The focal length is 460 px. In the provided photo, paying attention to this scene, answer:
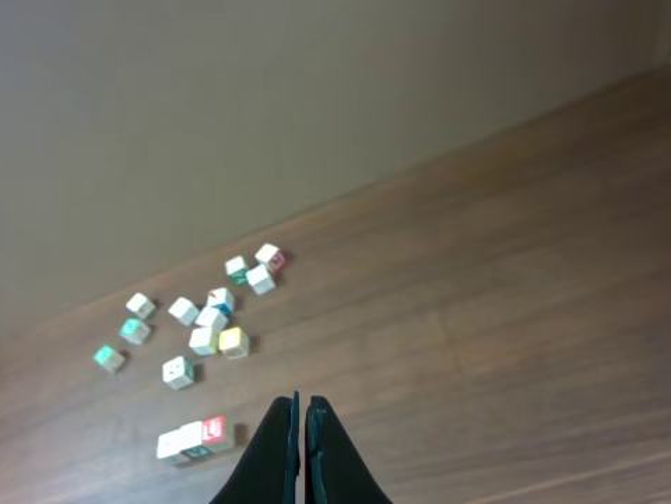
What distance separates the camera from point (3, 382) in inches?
30.74

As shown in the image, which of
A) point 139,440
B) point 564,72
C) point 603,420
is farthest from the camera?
point 564,72

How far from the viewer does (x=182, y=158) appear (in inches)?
27.26

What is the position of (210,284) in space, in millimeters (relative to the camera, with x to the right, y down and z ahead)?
(-216, 57, 767)

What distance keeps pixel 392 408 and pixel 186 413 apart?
0.284 metres

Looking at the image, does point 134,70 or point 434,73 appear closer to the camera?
point 134,70

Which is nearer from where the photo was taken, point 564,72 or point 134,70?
point 134,70

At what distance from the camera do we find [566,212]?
62.2 cm

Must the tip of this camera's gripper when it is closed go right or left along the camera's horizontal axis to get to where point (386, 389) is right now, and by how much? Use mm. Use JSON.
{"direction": "right", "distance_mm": 66}

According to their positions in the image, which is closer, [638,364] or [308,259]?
[638,364]

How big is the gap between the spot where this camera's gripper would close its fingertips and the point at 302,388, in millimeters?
501

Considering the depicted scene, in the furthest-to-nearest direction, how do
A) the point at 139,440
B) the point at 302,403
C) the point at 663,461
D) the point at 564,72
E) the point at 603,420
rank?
the point at 564,72
the point at 139,440
the point at 302,403
the point at 603,420
the point at 663,461

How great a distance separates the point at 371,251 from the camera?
692 millimetres

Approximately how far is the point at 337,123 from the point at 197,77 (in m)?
0.218

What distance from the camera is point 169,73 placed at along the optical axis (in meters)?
0.602

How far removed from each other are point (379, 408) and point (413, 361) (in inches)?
2.68

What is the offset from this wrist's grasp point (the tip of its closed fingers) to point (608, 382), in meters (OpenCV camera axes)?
(0.276, 0.094, 0.371)

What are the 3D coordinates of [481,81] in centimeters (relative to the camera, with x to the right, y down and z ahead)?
(22.0, -25.8, 70.5)

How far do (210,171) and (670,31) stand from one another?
725 millimetres

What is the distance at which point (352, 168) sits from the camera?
76.7cm

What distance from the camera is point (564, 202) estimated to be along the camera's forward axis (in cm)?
63.4

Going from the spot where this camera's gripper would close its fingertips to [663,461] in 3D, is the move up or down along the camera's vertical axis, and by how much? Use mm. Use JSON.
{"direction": "down", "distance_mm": 146}

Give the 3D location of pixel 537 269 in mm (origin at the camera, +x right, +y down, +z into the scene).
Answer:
(247, 21, 578)

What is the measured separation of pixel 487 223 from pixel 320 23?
0.355 meters

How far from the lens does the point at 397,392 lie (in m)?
0.530

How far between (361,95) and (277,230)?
0.269m

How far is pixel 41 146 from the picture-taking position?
633mm
